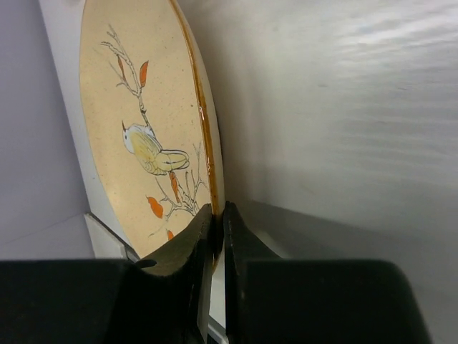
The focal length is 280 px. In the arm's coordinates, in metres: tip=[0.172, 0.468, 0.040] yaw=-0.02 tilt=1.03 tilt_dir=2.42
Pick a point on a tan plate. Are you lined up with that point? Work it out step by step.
Tan plate: at (148, 107)
Going straight down, the gripper lands at: (242, 203)
Gap right in the image ≈ -0.077 m
Gap up in the image ≈ 0.050 m
Image right, in the arm's axes = (cos(yaw), sin(yaw)) = (cos(-0.02), sin(-0.02)) = (1.000, -0.020)
Image up, in the arm's axes = (-sin(yaw), cos(yaw)) = (0.020, 1.000)
Move = gap right * image right + gap up * image up = -0.077 * (1.000, -0.020) + 0.050 * (0.020, 1.000) = (-0.076, 0.052) m
Target = tip + move = (0.172, 0.468) + (-0.076, 0.052) = (0.096, 0.520) m
Length of the move = sqrt((-0.076)^2 + 0.052^2) = 0.092 m
Lined up (within 0.02 m)? 0.092 >= 0.02, so no
